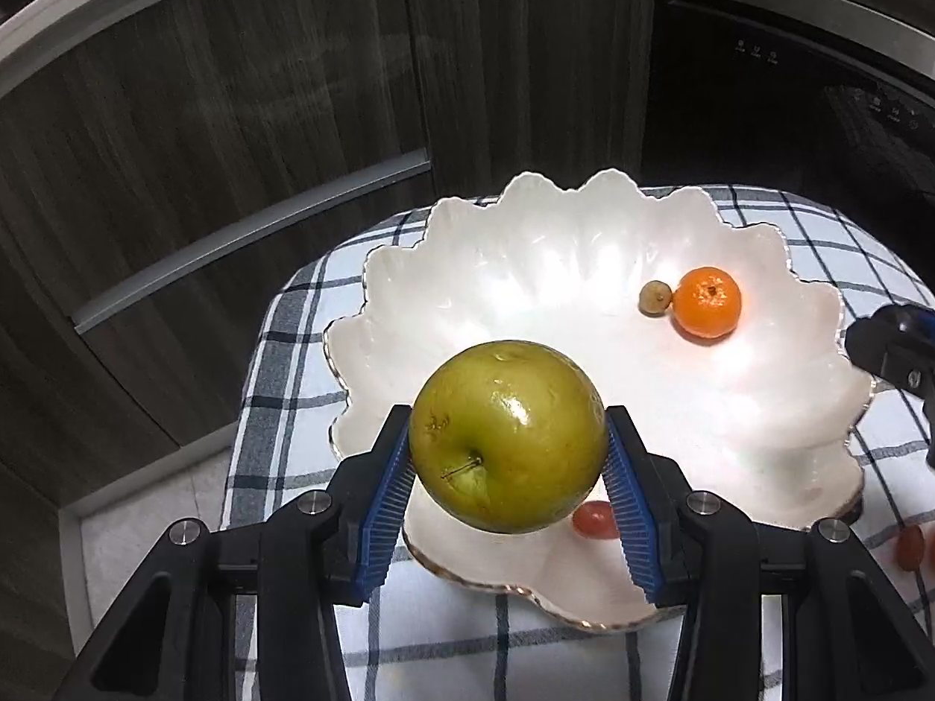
A string stretched from the bowl at pixel (755, 413) to the apple at pixel (506, 426) would measure 21.3 cm.
The apple is roughly 4.5 cm across.
